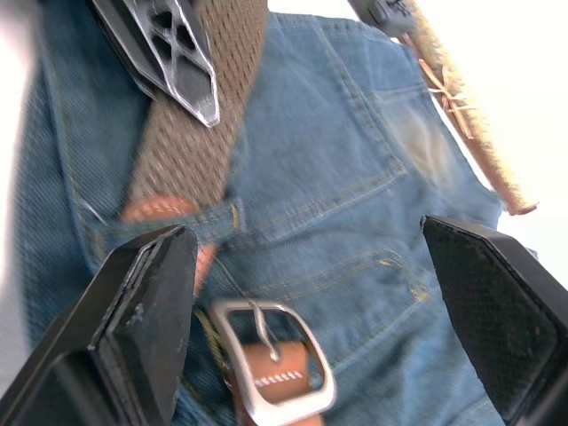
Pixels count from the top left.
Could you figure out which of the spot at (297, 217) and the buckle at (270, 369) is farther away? It would be the spot at (297, 217).
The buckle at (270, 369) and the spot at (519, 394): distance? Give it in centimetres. 6.7 cm
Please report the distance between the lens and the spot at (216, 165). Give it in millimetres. 142 mm, roughly.
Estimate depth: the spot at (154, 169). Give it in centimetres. The spot at (154, 169) sits about 12.3 cm away.
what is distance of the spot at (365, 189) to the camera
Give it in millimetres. It's about 235 mm away.
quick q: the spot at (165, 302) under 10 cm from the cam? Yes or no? Yes.
